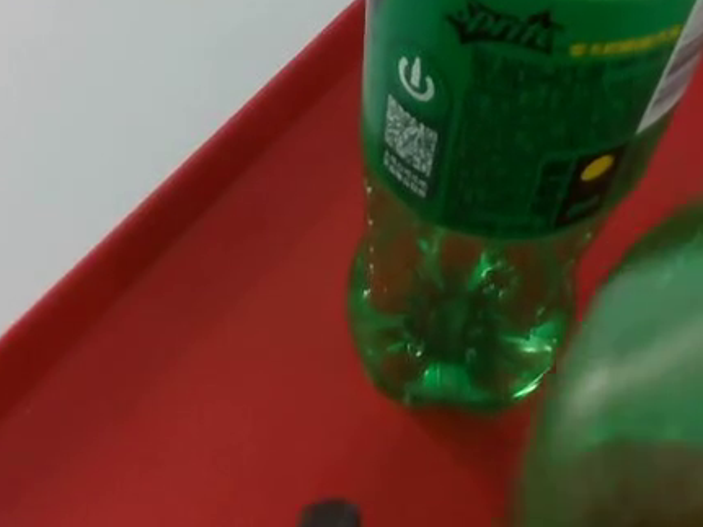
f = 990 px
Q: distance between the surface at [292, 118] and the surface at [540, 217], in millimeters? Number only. 157
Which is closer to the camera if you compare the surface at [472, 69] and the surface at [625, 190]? surface at [472, 69]
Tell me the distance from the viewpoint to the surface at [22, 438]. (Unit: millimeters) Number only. 264
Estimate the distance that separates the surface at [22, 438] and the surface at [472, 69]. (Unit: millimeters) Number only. 169
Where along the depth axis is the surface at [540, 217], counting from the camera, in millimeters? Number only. 184
